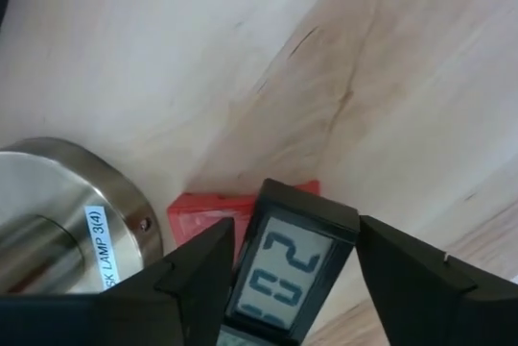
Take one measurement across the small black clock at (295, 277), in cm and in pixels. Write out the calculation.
Actual span: about 3.1 cm
Edges: (240, 259), (330, 289)
Apparent span = sqrt((330 - 240)^2 + (289 - 259)^2) = 95 px
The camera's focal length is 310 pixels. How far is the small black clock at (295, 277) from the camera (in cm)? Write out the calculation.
Distance = focal length * actual span / apparent span = 310 * 3.1 / 95 = 10.1 cm
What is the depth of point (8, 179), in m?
0.138
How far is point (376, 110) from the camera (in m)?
0.115
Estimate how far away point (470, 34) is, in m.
0.101
